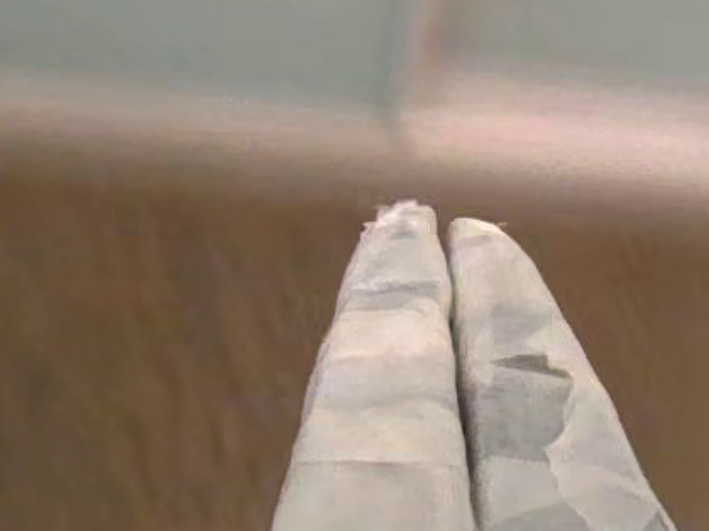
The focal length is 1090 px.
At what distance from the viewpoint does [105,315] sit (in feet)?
2.485

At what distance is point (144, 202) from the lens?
78.8 centimetres

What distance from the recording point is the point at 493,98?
64.6cm

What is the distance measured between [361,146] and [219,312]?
5.99 inches

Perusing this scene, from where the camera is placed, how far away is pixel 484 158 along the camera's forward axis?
27.80 inches

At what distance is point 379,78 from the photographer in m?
0.702

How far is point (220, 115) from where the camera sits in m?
0.742

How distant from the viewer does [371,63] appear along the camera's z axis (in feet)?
2.254

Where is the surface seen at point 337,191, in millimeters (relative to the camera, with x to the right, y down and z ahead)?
(-11, -50, 744)

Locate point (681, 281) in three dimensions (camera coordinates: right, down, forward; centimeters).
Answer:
(24.1, 1.2, 80.9)

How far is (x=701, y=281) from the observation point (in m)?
0.811

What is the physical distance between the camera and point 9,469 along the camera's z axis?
71.1 centimetres

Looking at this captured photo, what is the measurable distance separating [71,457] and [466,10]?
38.4 cm

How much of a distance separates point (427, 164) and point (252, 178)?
0.385ft

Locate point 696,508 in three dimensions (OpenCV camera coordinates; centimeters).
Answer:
(23.4, 16.6, 74.2)
